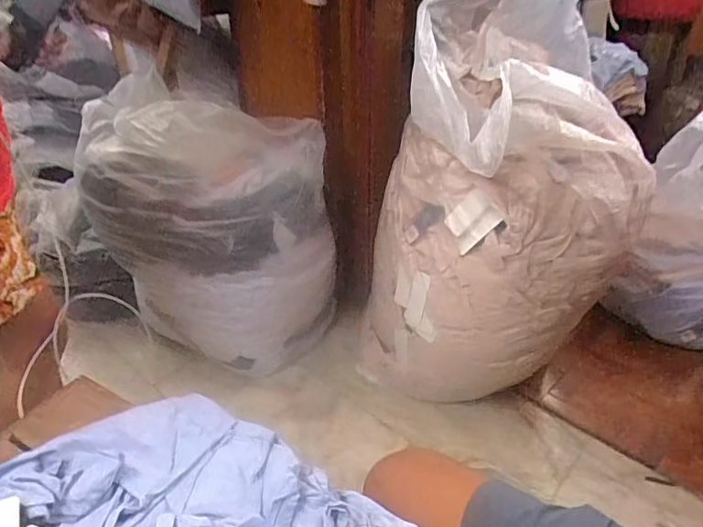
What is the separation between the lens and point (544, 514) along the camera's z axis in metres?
0.499

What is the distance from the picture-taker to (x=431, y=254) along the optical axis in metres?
1.147

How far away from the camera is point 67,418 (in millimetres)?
709

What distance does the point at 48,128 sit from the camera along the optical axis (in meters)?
1.647

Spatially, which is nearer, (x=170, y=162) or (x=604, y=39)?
(x=170, y=162)

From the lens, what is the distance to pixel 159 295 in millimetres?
1352

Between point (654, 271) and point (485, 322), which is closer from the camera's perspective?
point (485, 322)

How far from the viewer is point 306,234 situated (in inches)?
49.87

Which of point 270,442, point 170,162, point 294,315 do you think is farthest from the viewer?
point 294,315

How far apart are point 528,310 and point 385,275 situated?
36.0 centimetres

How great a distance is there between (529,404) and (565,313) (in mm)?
344

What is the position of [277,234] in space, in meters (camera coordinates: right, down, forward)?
(-0.166, -0.065, 1.203)

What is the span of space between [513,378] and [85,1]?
1429 millimetres

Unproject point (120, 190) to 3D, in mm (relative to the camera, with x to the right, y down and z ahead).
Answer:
(-515, -162, 1190)

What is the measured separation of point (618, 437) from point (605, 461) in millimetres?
108

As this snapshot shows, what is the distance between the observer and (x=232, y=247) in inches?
46.90

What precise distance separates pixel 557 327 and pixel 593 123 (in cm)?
40.8

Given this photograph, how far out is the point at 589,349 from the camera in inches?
55.80

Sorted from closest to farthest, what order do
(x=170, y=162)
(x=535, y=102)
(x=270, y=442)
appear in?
(x=270, y=442) → (x=535, y=102) → (x=170, y=162)

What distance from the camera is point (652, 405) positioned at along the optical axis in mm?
1325

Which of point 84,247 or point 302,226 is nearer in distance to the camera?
point 302,226

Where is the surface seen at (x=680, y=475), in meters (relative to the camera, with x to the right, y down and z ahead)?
(0.716, 0.461, 1.163)

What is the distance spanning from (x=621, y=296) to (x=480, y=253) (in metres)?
0.613
